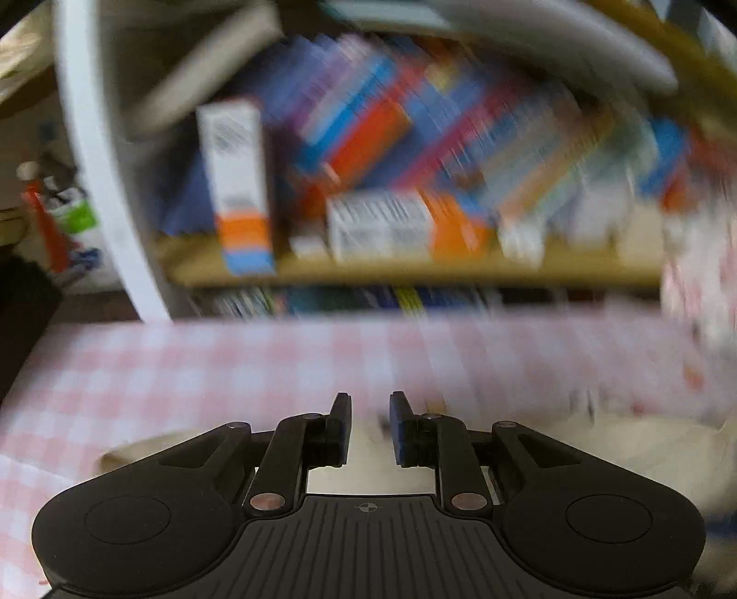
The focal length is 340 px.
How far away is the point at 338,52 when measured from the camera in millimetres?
239

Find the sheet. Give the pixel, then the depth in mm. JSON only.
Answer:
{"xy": [184, 368], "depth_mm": 249}

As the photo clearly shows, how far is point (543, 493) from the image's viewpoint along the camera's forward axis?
5.8cm

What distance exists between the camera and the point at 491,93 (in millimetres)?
262

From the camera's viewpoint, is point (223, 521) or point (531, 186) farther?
point (531, 186)

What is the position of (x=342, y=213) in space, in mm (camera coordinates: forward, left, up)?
(283, 24, 86)

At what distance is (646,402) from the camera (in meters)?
0.221

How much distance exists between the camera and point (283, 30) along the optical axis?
0.209 meters

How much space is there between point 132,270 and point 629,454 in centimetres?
44.8

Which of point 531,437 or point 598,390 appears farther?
point 598,390

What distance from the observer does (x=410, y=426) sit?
100mm

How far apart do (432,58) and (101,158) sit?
29.7 cm

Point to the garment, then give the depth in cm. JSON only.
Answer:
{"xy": [621, 452], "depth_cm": 18.9}

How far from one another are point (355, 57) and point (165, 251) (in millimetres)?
263

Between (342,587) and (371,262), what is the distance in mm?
280

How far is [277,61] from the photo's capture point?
242 millimetres

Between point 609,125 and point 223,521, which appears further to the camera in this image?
point 609,125

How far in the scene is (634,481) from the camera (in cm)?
5.4

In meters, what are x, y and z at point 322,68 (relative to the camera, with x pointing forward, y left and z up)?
(0.247, 0.043, 0.219)
